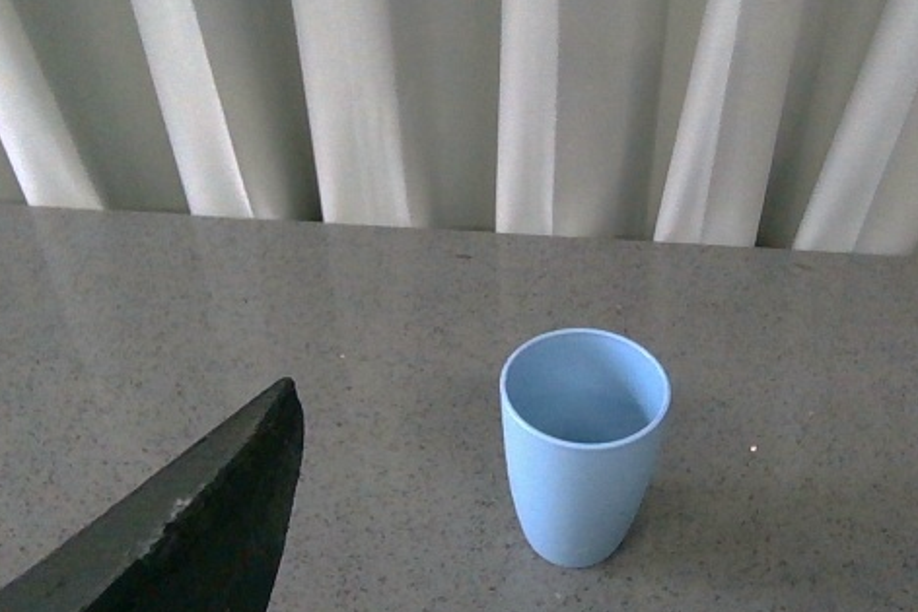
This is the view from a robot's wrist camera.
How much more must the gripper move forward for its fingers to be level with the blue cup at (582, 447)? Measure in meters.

0.158 meters

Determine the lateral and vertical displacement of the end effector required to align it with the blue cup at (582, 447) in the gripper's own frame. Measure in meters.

0.007 meters right; 0.164 meters down

